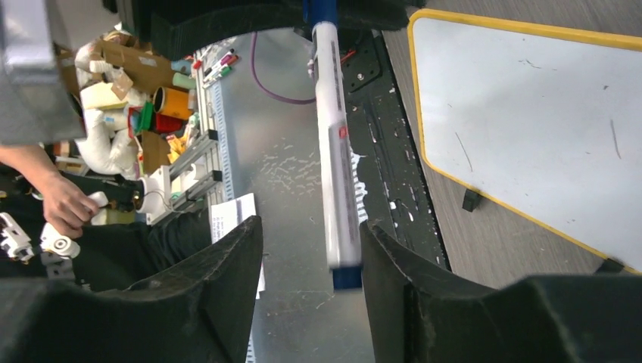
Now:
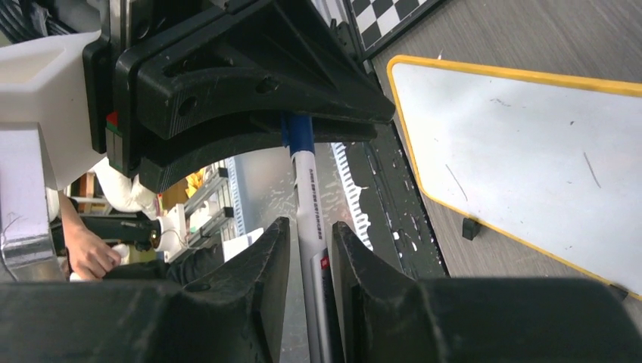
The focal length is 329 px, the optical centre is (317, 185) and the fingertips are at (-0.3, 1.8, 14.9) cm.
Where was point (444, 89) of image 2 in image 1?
[469, 49]
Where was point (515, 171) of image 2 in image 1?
[531, 140]
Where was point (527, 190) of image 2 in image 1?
[539, 161]
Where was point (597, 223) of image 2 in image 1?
[608, 196]
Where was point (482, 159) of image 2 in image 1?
[496, 126]
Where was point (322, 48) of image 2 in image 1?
out of view
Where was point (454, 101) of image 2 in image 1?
[477, 63]
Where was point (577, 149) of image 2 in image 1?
[604, 116]
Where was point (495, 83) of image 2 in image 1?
[528, 42]
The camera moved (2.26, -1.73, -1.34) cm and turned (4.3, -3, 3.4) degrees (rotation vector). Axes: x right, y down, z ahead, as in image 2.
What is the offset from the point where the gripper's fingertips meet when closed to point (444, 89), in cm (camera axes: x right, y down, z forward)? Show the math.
In image 1: (469, 49)
Lens distortion: small
Without the rotation = (469, 49) rotated by (-4.3, 3, -3.4) degrees = (478, 65)
Parallax in x = 478 - 444 = 34 px
Pixels from centre = 478 - 317 = 161 px
Depth = (focal length × move right - pixels from centre × move ahead) / parallax = (329 × 2.26 - 161 × (-1.34)) / 34 = (743.54 - (-215.74)) / 34 = 959.28 / 34 = 28.2 cm
Right of the camera = (x - centre x) × depth / focal length = (444 - 317) × 28.2 / 329 = 10.9 cm
Down from the camera = (y - centre y) × depth / focal length = (89 - 185) × 28.2 / 329 = -8.2 cm
From the fingertips = (right, down, depth) - fingertips = (10.9, -8.2, 28.2) - (-0.3, 1.8, 14.9) = (11.2, -10.0, 13.3) cm
Between the fingers? no
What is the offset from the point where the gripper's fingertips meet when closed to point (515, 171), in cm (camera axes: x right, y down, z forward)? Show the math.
In image 1: (531, 140)
Lens distortion: small
Without the rotation = (531, 140) rotated by (-4.3, 3, -3.4) degrees = (552, 150)
Parallax in x = 552 - 515 = 37 px
Pixels from centre = 552 - 317 = 235 px
Depth = (focal length × move right - pixels from centre × move ahead) / parallax = (329 × 2.26 - 235 × (-1.34)) / 37 = (743.54 - (-314.9)) / 37 = 1058.44 / 37 = 28.6 cm
Right of the camera ≈ 17.5 cm
Down from the camera ≈ -1.3 cm
From the fingertips = (right, down, depth) - fingertips = (17.5, -1.3, 28.6) - (-0.3, 1.8, 14.9) = (17.8, -3.1, 13.7) cm
Between the fingers? no
